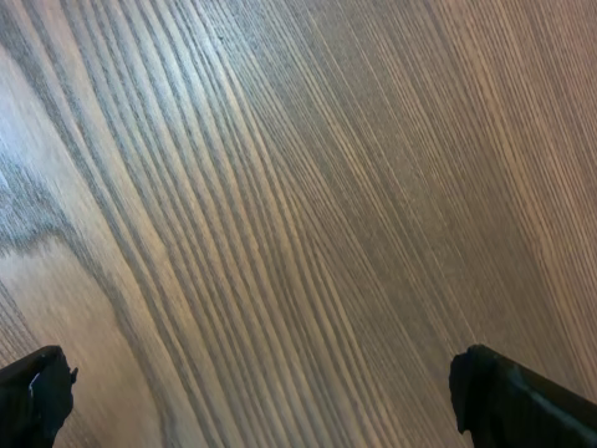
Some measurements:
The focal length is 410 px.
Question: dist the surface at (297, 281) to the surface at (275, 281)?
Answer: 12 millimeters

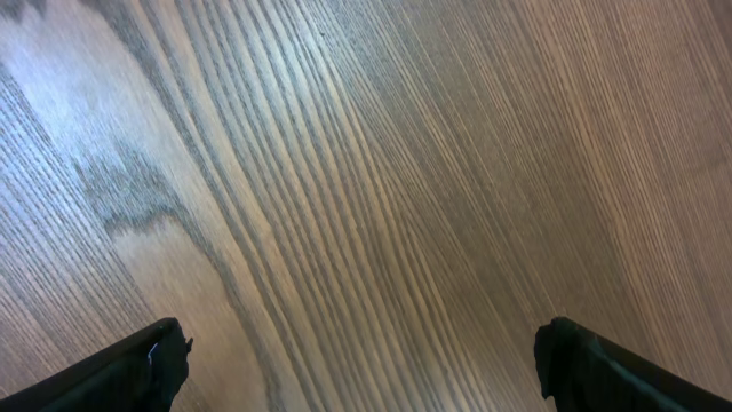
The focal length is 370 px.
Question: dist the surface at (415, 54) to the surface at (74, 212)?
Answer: 205 millimeters

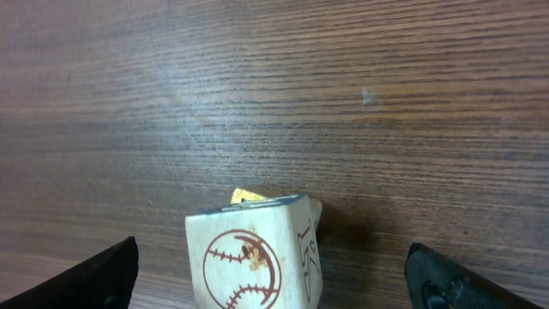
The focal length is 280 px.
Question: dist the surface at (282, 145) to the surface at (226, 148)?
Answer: 29 millimeters

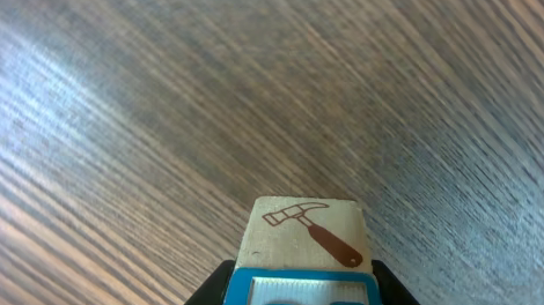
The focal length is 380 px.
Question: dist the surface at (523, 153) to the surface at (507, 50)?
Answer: 28 millimeters

